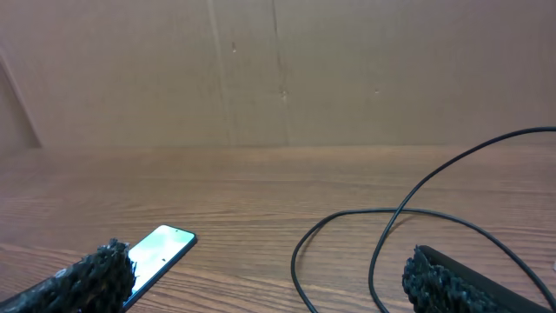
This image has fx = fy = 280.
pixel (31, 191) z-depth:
62 centimeters
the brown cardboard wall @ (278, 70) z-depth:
59 centimeters
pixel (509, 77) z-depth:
48 centimeters
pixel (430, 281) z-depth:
8 centimeters
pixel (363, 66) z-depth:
54 centimeters
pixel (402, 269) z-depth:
31 centimeters
